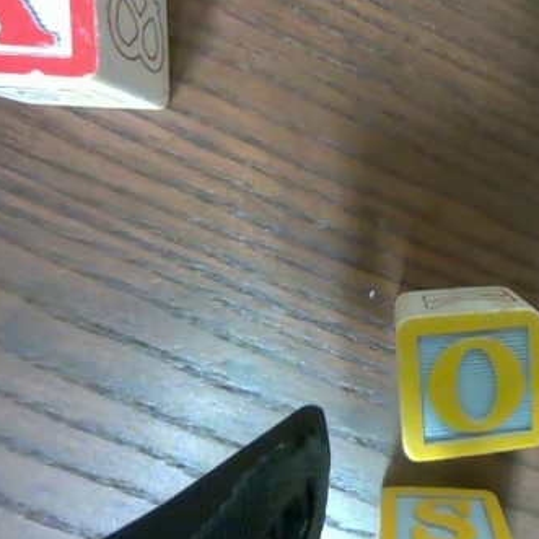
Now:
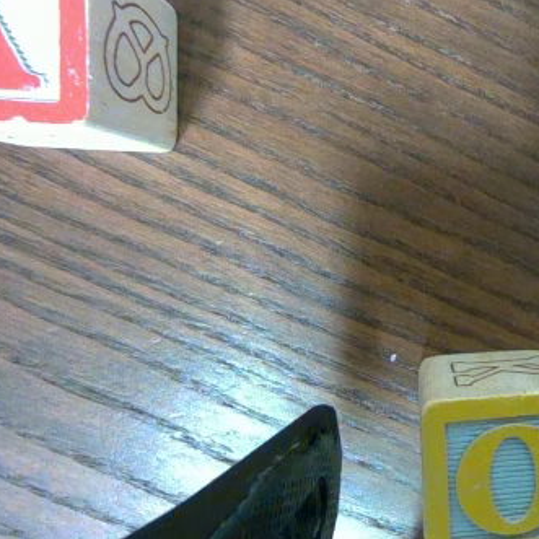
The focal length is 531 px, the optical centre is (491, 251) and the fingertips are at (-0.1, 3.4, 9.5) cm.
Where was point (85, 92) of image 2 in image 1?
[94, 48]
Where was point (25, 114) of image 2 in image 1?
[42, 68]
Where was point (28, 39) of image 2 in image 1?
[41, 2]
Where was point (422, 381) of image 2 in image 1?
[397, 312]
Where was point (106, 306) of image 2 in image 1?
[110, 250]
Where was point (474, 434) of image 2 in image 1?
[442, 346]
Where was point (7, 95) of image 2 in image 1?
[25, 51]
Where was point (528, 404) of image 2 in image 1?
[488, 320]
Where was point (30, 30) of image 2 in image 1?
out of view
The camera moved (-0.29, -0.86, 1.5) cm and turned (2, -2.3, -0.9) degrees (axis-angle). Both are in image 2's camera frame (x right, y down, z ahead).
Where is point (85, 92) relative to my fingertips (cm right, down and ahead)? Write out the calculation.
Same point in image 1: (94, 48)
Lens distortion: small
With the camera's turn undone = (94, 48) rotated by (-2, 2.3, 0.9) degrees = (134, 69)
Parallax in x = 134 - 85 = 49 px
Pixels from centre = 134 - 491 = -357 px
Depth = (focal length * move right - pixels from centre * move ahead) / parallax = (531 * (-0.29) - (-357) * 1.5) / 49 = (-153.99 - (-535.5)) / 49 = 381.51 / 49 = 7.8 cm
Right of the camera = (x - centre x) * depth / focal length = (85 - 491) * 7.8 / 531 = -6.0 cm
Down from the camera = (y - centre y) * depth / focal length = (92 - 251) * 7.8 / 531 = -2.3 cm
Offset = (right, down, depth) - fingertips = (-6.0, -2.3, 7.8) - (-0.1, 3.4, 9.5) = (-5.9, -5.7, -1.7) cm
Is that point where the fingertips would close? no
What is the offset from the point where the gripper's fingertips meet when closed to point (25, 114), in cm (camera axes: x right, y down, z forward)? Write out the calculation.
Same point in image 1: (42, 68)
Lens distortion: small
With the camera's turn undone = (42, 68) rotated by (-2, 2.3, 0.9) degrees = (85, 87)
Parallax in x = 85 - 25 = 60 px
Pixels from centre = 85 - 491 = -406 px
Depth = (focal length * move right - pixels from centre * move ahead) / parallax = (531 * (-0.29) - (-406) * 1.5) / 60 = (-153.99 - (-609)) / 60 = 455.01 / 60 = 7.6 cm
Right of the camera = (x - centre x) * depth / focal length = (25 - 491) * 7.6 / 531 = -6.7 cm
Down from the camera = (y - centre y) * depth / focal length = (114 - 251) * 7.6 / 531 = -2.0 cm
Offset = (right, down, depth) - fingertips = (-6.7, -2.0, 7.6) - (-0.1, 3.4, 9.5) = (-6.6, -5.4, -1.9) cm
Is that point where the fingertips would close? no
